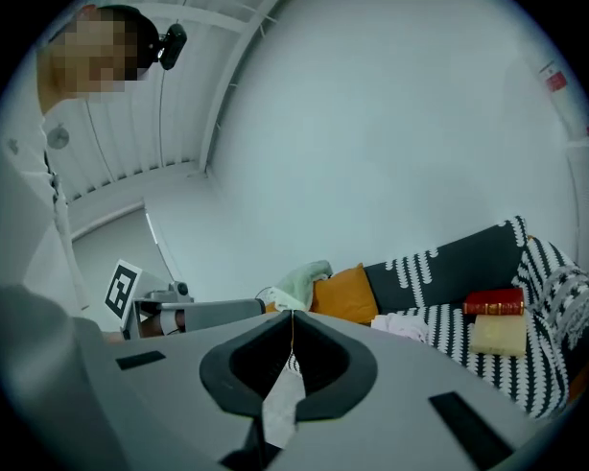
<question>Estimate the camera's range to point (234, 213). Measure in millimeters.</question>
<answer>around 1858 mm</answer>
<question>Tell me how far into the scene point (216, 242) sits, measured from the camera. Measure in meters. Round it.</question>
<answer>around 1.70 m</answer>
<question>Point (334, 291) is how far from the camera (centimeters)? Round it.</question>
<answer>around 91 cm</answer>
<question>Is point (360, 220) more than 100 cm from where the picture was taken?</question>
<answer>no</answer>
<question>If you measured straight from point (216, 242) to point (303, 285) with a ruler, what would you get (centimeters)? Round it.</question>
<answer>around 131 cm</answer>
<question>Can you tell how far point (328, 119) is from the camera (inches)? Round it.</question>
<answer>around 30 in</answer>
